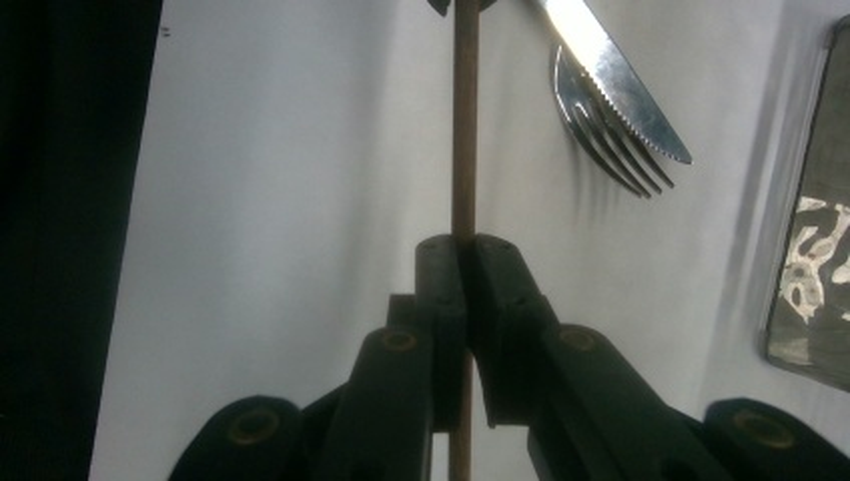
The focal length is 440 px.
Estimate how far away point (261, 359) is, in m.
0.14
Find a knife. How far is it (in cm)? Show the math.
Pixel: (586, 39)
Opposite edges: (600, 91), (631, 69)
Size in the image = √((631 − 600)² + (91 − 69)²) = 38 px
Actual size ≈ 1.4 cm
Distance = focal length × actual size ÷ size in the image = 440 × 1.4 ÷ 38 = 16.2 cm
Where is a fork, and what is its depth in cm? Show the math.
Pixel: (606, 137)
Opposite edges: (552, 70), (649, 190)
Size in the image = √((649 − 552)² + (190 − 70)²) = 154 px
Actual size ≈ 6.0 cm
Distance = focal length × actual size ÷ size in the image = 440 × 6.0 ÷ 154 = 17.1 cm
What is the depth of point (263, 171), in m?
0.14
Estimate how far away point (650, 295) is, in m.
0.17
